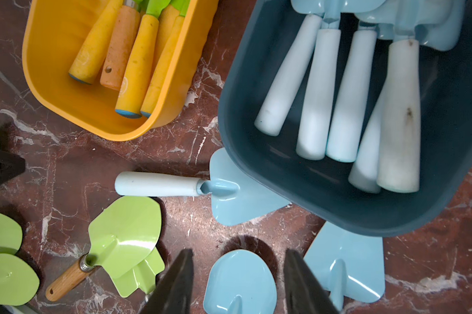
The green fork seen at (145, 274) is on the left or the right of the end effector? Left
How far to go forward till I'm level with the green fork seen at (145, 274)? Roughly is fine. 0.11 m
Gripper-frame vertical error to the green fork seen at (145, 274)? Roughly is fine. Down: 0.18 m
